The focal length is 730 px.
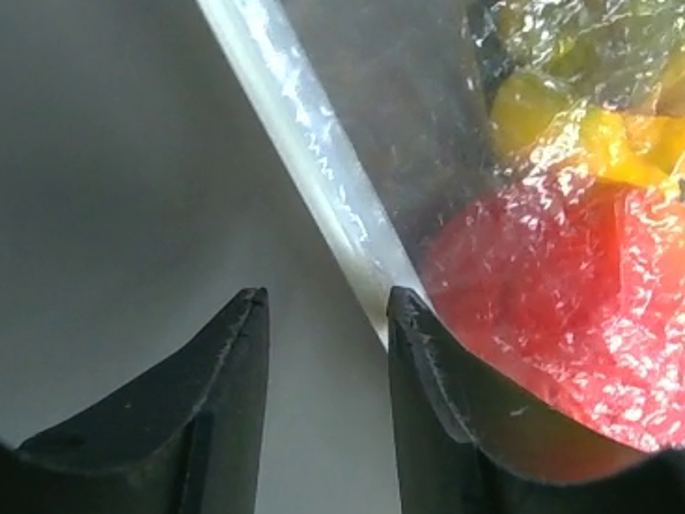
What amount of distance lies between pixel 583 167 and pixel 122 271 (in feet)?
0.339

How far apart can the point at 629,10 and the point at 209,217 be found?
4.02 inches

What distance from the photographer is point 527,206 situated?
0.166 m

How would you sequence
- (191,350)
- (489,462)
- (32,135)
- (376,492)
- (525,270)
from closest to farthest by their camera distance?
(489,462) < (191,350) < (32,135) < (525,270) < (376,492)

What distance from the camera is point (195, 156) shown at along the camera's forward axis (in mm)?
165

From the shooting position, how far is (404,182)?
0.186m

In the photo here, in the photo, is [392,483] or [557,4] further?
[392,483]

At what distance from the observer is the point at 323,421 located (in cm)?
19.9

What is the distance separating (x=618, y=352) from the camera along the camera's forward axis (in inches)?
6.55

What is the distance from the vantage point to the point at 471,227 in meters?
0.173

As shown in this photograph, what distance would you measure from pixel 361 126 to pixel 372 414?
0.082 metres

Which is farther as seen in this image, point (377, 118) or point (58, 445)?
point (377, 118)

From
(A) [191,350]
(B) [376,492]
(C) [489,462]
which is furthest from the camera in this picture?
(B) [376,492]

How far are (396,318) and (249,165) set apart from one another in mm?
58

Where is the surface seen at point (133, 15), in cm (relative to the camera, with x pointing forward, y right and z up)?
(15.1, -4.5, 5.1)

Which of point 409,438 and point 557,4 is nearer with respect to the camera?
point 409,438

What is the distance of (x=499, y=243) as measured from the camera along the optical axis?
16.9 cm

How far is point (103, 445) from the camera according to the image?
0.074m

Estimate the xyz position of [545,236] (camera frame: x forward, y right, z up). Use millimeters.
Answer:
(165, 46, 5)

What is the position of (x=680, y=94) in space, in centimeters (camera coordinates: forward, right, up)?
(15.1, 7.0, 3.4)

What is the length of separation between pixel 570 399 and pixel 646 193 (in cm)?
4.9

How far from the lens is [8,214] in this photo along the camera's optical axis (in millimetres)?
140

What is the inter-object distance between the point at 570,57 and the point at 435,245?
2.07 inches
